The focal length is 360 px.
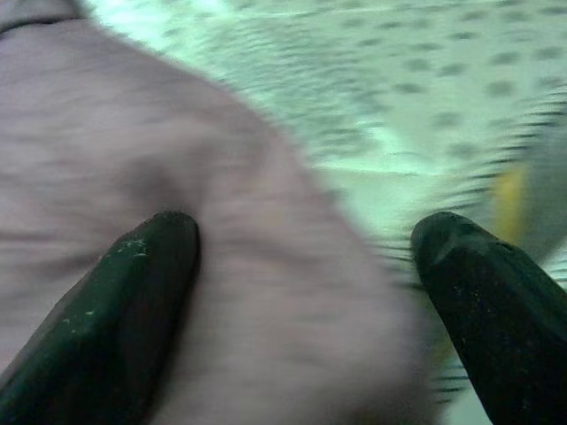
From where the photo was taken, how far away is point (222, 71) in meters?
0.132

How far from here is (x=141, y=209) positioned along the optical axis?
9.7 centimetres

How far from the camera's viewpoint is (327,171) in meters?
0.102

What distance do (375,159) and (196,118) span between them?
55 millimetres

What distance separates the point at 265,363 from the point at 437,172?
7.3 centimetres

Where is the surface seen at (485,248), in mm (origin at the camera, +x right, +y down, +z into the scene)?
(40, 7, 73)

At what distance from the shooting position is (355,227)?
0.098 meters

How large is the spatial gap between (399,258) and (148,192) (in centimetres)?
7.0

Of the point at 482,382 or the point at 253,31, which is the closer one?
the point at 482,382

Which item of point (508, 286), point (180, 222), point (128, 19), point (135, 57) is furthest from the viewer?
point (128, 19)

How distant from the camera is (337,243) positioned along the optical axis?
92 mm

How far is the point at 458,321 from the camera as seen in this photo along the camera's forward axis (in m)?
0.079

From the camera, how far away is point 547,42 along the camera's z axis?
130 mm

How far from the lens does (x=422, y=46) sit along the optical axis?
0.458 ft

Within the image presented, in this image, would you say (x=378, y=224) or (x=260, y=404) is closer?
(x=260, y=404)

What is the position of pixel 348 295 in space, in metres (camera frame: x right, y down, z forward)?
(0.014, 0.019, 0.082)

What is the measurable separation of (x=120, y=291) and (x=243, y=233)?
0.125 feet

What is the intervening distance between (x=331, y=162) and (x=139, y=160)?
5.3cm

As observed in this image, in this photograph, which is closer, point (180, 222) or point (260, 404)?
point (260, 404)

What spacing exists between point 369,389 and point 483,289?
0.030 metres

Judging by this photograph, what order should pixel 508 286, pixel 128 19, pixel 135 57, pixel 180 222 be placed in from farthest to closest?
pixel 128 19, pixel 135 57, pixel 180 222, pixel 508 286

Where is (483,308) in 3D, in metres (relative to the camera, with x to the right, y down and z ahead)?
(0.039, 0.019, 0.071)

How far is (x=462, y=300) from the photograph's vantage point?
78mm
